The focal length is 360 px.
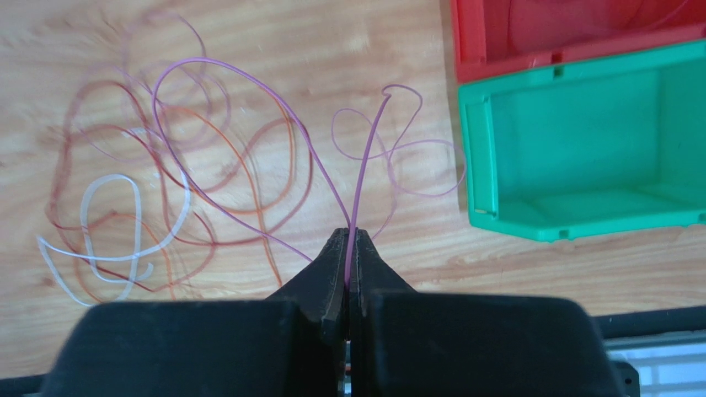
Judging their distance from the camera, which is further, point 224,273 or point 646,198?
point 224,273

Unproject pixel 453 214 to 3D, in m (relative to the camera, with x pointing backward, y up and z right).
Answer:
(-0.339, -0.016, 0.100)

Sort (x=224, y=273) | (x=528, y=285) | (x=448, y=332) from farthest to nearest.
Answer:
(x=224, y=273), (x=528, y=285), (x=448, y=332)

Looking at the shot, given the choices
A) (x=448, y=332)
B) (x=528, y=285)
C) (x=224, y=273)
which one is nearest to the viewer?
(x=448, y=332)

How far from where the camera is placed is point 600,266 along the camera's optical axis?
0.332m

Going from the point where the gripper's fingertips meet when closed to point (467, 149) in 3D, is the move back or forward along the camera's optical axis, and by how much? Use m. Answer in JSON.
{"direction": "forward", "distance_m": 0.144}

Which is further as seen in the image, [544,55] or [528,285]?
[528,285]

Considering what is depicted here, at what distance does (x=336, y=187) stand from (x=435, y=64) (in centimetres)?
14.4

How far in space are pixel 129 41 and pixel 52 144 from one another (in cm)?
14.3

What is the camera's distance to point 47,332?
423 mm

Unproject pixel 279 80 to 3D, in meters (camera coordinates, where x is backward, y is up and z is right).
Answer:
(-0.334, 0.110, -0.065)

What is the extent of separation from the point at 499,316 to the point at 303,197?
0.325 meters

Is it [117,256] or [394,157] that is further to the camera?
[117,256]

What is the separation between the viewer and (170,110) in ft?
1.154

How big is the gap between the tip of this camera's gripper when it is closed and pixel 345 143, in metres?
0.200

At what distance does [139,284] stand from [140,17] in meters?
0.279

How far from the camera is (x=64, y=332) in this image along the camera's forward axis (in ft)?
1.378

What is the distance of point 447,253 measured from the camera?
1.139 feet

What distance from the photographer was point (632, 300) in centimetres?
33.5

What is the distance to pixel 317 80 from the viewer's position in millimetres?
330

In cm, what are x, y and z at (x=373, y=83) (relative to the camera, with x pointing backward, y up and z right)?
(-32.4, 10.4, 2.3)

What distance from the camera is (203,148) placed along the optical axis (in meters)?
0.355

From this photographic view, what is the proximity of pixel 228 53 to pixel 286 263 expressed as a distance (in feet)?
0.700

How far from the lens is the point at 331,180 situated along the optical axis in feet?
1.136

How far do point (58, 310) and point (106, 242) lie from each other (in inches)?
4.56

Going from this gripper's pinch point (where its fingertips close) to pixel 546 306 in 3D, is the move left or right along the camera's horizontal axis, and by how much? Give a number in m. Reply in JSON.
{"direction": "right", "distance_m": 0.020}

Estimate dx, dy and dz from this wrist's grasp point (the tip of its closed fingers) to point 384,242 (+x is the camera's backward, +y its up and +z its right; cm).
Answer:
(-20.3, -2.8, 3.6)
